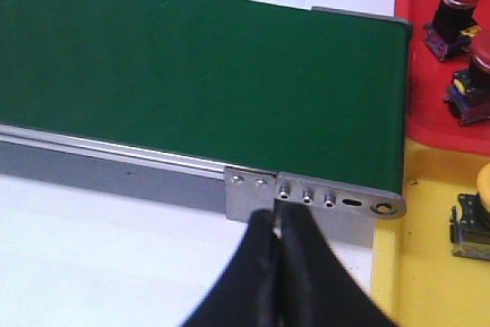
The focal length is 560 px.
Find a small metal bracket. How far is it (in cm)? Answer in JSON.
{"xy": [251, 190], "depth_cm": 35.8}
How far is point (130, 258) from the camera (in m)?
0.378
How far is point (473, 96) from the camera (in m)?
0.426
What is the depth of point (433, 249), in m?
0.388
